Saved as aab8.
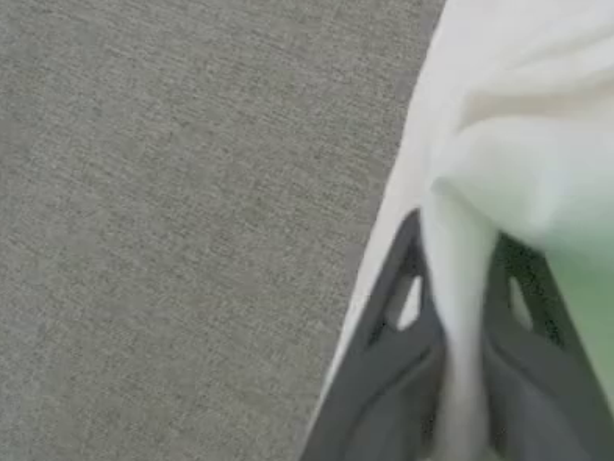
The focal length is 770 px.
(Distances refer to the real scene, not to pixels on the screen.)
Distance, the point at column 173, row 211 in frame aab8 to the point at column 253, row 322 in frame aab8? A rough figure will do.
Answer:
4 cm.
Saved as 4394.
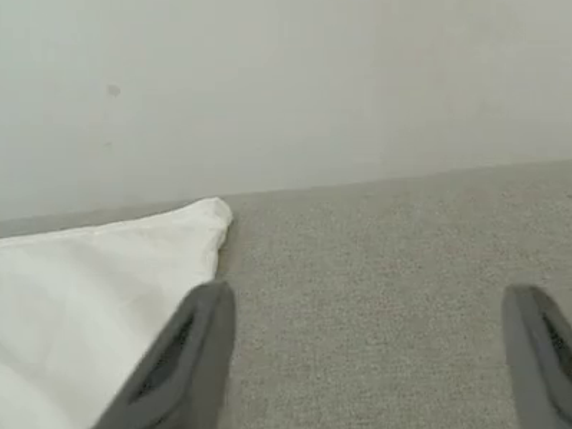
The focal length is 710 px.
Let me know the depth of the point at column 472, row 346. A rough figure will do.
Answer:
31 cm.
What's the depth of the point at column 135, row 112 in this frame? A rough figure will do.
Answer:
61 cm.
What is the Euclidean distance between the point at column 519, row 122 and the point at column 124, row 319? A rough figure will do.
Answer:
39 cm.
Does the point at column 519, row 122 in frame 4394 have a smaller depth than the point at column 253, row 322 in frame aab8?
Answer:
No.
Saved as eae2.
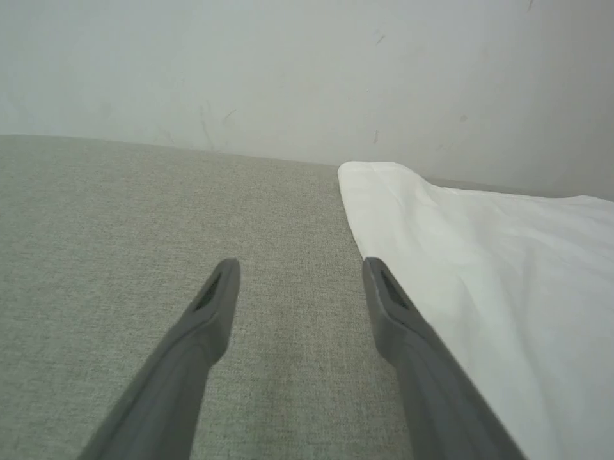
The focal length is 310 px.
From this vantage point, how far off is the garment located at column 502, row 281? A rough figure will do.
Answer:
20 cm.
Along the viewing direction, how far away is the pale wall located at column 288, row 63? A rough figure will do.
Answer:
43 cm.
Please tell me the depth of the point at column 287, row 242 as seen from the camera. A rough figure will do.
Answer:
22 cm.
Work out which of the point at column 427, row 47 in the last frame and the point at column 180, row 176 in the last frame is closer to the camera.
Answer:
The point at column 180, row 176 in the last frame.
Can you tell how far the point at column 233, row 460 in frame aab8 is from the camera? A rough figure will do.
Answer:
18 cm.
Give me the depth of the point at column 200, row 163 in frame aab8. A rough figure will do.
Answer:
21 cm.
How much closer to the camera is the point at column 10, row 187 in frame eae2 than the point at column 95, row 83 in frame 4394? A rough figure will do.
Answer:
35 cm.
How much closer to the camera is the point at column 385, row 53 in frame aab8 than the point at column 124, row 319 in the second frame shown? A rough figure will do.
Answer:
15 cm.
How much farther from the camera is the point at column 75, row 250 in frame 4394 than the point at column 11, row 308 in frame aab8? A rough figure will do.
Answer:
20 cm.
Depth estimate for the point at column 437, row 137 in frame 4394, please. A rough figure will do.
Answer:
61 cm.
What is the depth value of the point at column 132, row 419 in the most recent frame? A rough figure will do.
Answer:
5 cm.
